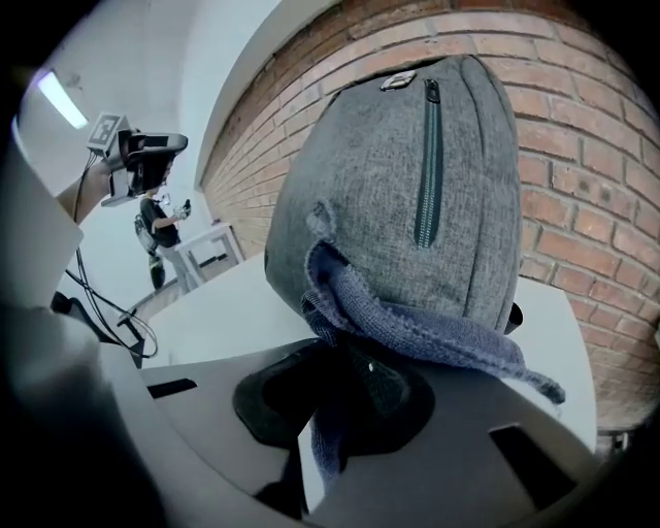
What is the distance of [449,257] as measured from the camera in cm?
7.5

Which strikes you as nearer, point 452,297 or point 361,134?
point 452,297

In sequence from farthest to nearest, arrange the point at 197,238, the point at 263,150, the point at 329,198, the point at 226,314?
the point at 197,238 > the point at 263,150 > the point at 226,314 > the point at 329,198

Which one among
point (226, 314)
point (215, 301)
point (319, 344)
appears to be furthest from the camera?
point (215, 301)

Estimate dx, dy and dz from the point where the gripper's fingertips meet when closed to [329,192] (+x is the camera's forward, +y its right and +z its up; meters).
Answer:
(0.015, 0.001, 0.111)

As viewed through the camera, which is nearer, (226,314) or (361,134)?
(361,134)

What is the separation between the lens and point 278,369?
0.204 feet

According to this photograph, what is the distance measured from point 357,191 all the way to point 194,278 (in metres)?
1.856

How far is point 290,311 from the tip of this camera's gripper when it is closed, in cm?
16.0

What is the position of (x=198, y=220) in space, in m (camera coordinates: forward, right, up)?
(2.313, -2.599, 0.797)

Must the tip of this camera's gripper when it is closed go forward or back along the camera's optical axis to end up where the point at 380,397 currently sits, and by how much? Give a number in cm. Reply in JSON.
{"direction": "back", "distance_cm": 4.0}

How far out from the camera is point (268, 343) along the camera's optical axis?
196mm

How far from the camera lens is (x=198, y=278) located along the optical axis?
1272 millimetres

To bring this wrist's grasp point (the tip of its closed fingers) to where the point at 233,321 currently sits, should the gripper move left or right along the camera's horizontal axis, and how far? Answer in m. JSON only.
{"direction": "left", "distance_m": 0.179}

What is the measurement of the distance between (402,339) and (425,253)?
56 millimetres

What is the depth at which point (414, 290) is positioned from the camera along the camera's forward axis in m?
0.085

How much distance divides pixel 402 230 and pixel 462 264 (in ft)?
0.128

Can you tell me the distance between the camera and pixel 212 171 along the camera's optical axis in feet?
3.974

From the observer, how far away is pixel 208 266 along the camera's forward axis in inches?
101.60

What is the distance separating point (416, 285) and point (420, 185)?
5.9 centimetres

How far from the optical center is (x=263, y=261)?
0.445 meters

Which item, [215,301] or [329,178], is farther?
[215,301]

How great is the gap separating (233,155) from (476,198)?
118.4 cm

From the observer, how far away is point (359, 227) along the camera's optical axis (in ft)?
0.340

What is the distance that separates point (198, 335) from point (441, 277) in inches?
14.29

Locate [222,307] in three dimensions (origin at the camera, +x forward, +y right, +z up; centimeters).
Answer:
(27.9, -24.1, -9.6)

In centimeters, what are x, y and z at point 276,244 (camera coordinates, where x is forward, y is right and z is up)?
(18.4, -7.4, 2.2)
